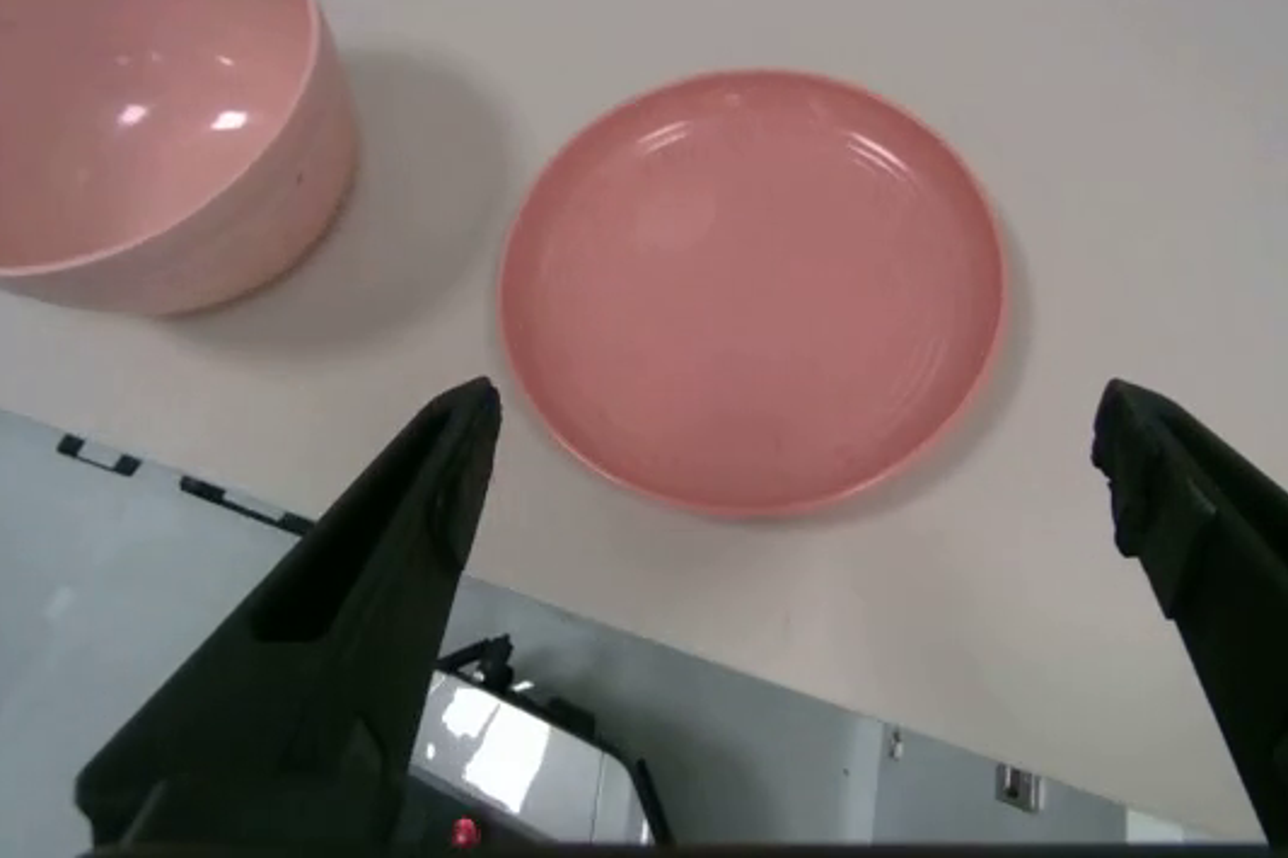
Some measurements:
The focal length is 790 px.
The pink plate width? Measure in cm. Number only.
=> 17.0
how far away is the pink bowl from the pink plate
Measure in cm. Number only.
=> 25.4
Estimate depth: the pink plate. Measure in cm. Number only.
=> 29.1
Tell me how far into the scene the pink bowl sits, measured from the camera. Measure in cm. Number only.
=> 31.3
